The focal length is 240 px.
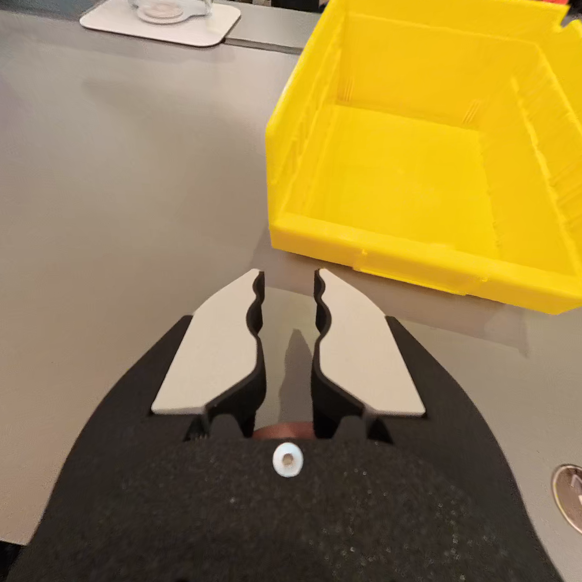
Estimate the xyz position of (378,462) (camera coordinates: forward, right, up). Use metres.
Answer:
(0.049, 0.018, -0.034)

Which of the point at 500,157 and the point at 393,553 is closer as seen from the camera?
the point at 393,553

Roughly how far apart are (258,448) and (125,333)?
0.16 metres

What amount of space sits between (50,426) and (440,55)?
47.6 cm

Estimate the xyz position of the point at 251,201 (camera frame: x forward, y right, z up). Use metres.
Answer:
(0.237, -0.039, 0.087)

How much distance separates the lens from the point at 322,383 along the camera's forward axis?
7.0 cm

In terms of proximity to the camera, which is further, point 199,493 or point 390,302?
point 390,302

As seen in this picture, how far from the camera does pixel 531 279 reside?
150mm

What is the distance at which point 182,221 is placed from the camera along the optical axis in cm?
22.1

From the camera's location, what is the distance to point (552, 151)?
0.20m

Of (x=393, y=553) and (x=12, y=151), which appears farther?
(x=12, y=151)

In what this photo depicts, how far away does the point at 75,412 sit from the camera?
0.489 ft

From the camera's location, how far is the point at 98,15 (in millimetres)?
395

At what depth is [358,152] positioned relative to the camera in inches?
10.94

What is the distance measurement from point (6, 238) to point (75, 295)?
0.09 m

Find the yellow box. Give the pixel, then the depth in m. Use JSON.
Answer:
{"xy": [409, 251], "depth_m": 0.155}

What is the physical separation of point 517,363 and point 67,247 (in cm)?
36.1

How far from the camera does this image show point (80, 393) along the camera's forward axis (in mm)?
154
